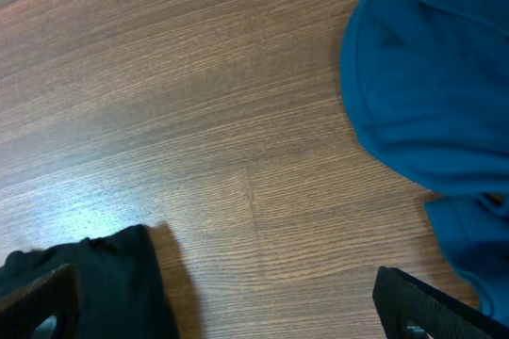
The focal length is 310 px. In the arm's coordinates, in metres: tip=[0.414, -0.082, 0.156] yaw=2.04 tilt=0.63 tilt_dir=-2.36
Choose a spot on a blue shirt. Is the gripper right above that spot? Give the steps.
Blue shirt: at (439, 56)
Where the gripper would land: (278, 242)
Gap right in the picture ≈ 0.126 m
Gap up in the picture ≈ 0.142 m
Picture right, in the arm's axes = (cos(yaw), sin(yaw)) = (cos(2.04), sin(2.04)) = (-0.452, 0.892)
Picture up, in the arm's axes = (-sin(yaw), cos(yaw)) = (-0.892, -0.452)
Move = gap right · picture right + gap up · picture up = 0.126 · (-0.452, 0.892) + 0.142 · (-0.892, -0.452) = (-0.184, 0.048) m
New position = tip + move = (0.414, -0.082) + (-0.184, 0.048) = (0.230, -0.034) m
Distance to move = √((-0.184)² + 0.048²) = 0.190 m
Lined up (within 0.02 m)? 0.190 ≥ 0.02, so no
